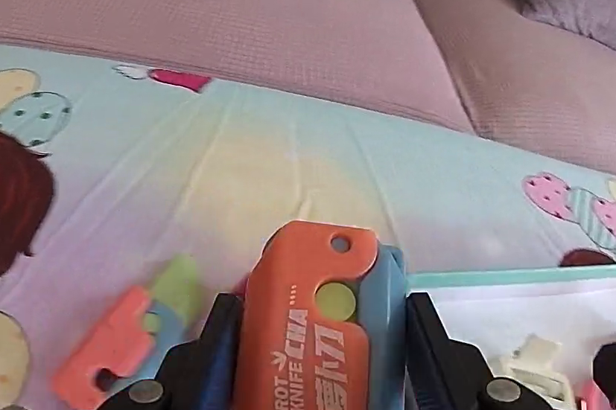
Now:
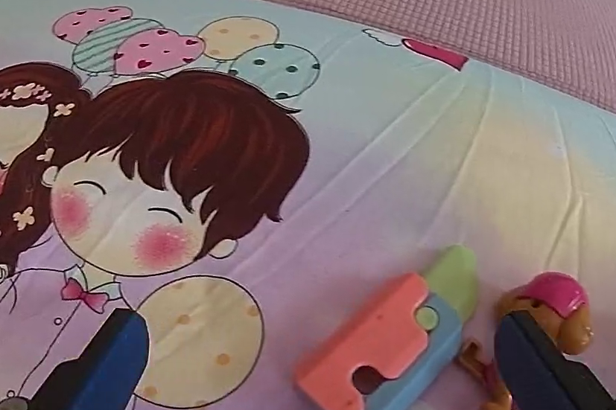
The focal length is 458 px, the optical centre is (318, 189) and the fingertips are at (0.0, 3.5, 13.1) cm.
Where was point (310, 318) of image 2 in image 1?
[64, 334]
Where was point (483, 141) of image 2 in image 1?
[214, 156]
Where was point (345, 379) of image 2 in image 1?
[86, 381]
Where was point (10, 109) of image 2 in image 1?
out of view
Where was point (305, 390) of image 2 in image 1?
[60, 394]
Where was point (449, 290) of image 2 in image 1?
[172, 296]
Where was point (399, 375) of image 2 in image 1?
[129, 372]
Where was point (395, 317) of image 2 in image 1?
[122, 324]
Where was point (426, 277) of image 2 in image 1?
[150, 287]
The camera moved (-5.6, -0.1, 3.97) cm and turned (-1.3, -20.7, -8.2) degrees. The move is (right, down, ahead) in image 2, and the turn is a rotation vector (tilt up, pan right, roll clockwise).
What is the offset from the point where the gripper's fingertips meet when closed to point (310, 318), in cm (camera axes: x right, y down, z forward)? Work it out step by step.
In image 1: (64, 334)
Lens distortion: too large to triangulate
Depth by eye ≈ 19.4 cm
Right of the camera = (x - centre x) × depth / focal length = (310 - 318) × 19.4 / 458 = -0.3 cm
Down from the camera = (y - centre y) × depth / focal length = (318 - 189) × 19.4 / 458 = 5.5 cm
From the fingertips = (right, down, depth) - fingertips = (-0.3, 5.5, 19.4) - (0.0, 3.5, 13.1) = (-0.3, 2.0, 6.3) cm
If I closed now, would that point be between the fingertips? no
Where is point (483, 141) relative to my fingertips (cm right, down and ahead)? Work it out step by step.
In image 1: (214, 156)
Lens distortion: too large to triangulate
Depth by eye ≈ 26.6 cm
Right of the camera ≈ 10.1 cm
Down from the camera ≈ -3.0 cm
From the fingertips = (right, down, depth) - fingertips = (10.1, -3.0, 26.6) - (0.0, 3.5, 13.1) = (10.1, -6.5, 13.5) cm
If I closed now, would that point be between the fingertips? no
